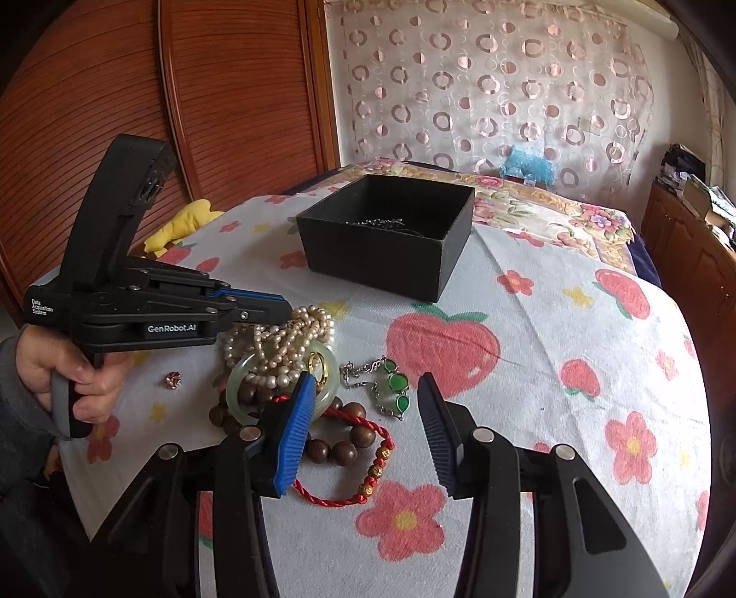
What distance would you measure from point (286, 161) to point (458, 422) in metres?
1.286

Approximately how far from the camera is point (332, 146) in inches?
81.43

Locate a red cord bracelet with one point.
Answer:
(376, 471)

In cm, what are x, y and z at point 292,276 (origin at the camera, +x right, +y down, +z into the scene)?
(-7.0, -3.2, 26.2)

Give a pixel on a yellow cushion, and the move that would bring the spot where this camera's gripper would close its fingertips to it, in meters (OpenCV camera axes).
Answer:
[184,226], offset (-0.436, -0.237, 0.425)

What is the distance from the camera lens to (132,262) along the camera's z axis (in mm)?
142

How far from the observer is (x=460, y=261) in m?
0.257

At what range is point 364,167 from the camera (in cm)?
128.6

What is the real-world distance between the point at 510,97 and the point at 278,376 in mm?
2088

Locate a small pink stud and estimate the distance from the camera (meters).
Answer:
[173,380], 0.175 meters

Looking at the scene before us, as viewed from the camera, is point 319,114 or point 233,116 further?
point 319,114

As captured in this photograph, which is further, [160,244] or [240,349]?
[160,244]

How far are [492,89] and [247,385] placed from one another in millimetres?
2101

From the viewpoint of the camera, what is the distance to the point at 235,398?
14.9 cm

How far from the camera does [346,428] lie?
149mm

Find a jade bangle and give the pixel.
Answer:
(232, 391)

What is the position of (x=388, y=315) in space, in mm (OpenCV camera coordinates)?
(17, 4, 213)

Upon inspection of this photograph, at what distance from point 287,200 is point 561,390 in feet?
1.446

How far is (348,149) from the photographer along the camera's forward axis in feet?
6.968

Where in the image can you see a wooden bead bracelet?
(354, 410)

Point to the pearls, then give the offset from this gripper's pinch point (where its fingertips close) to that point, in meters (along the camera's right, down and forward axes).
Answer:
(281, 341), offset (-0.056, -0.017, 0.047)

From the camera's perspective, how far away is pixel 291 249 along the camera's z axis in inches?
11.84

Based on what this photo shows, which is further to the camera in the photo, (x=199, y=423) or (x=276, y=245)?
(x=276, y=245)
